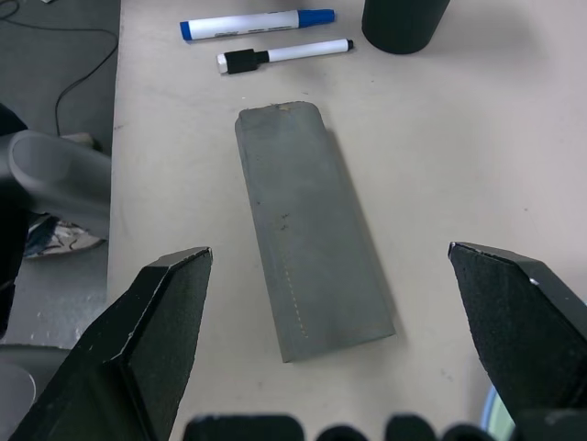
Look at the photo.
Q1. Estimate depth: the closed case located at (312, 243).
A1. 8.1 in.

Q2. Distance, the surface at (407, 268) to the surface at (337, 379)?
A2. 3.0 in.

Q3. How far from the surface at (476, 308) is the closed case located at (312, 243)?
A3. 4.8 in.

